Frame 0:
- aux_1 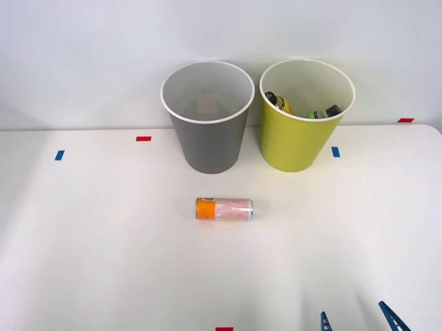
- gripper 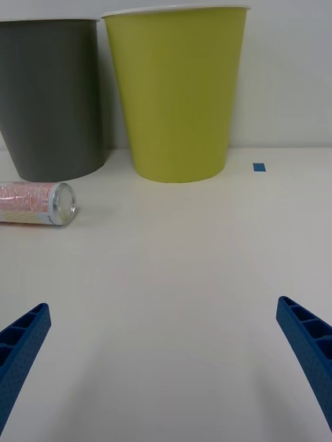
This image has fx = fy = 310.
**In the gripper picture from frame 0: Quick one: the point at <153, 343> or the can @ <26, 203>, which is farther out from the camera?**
can @ <26, 203>

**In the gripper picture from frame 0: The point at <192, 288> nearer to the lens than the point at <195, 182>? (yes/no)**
Yes.

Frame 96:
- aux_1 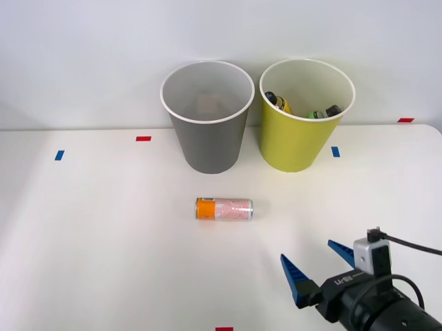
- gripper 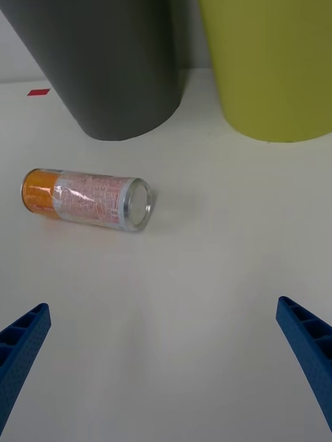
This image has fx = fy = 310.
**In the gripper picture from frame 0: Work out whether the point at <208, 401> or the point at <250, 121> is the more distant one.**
point at <250, 121>

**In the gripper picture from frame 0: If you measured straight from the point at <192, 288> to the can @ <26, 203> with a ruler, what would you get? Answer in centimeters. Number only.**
22.2

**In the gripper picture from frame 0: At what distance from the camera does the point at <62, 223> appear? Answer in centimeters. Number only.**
38.0

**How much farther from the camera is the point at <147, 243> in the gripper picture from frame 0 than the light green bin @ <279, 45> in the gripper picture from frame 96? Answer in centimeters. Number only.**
9.2

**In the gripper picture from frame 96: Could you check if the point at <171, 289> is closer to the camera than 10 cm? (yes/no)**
No.

